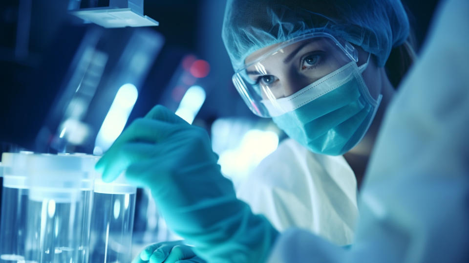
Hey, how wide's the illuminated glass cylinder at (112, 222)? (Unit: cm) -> I'd put it at 4.6cm.
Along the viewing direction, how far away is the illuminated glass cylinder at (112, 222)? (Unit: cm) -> Around 58.3cm.
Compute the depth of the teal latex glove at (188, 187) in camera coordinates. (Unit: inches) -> I'd estimate 18.5in.
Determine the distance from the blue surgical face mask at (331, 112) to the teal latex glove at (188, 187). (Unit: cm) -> Close to 25.6cm.
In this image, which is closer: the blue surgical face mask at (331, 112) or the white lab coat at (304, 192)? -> The blue surgical face mask is in front.
